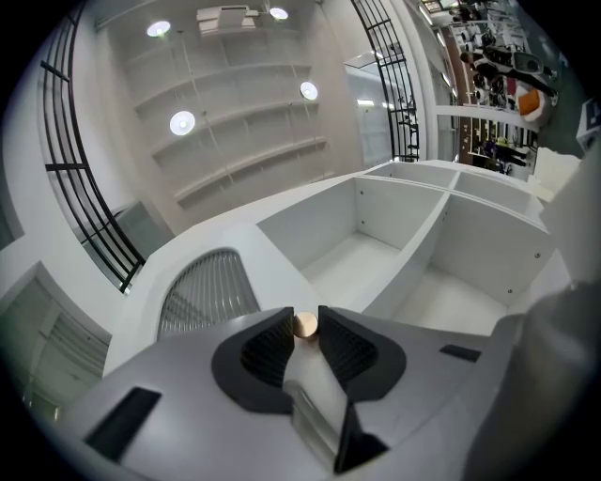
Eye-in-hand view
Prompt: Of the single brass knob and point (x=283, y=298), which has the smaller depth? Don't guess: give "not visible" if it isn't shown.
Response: single brass knob

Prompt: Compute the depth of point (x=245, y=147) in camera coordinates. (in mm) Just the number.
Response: 3165

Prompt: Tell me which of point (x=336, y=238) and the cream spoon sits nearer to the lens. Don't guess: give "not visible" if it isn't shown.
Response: not visible

